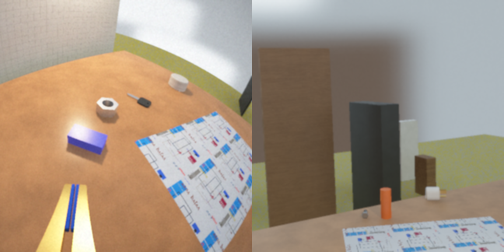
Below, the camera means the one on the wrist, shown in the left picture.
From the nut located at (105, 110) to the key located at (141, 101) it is 4 inches.
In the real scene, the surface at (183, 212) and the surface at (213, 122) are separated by 10 inches, point to point.
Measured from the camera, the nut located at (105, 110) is 10 inches away.
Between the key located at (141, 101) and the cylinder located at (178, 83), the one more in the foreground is the key.
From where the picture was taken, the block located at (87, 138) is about 8 inches away.
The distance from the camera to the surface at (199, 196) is 7 inches.
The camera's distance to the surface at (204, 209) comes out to 7 inches.
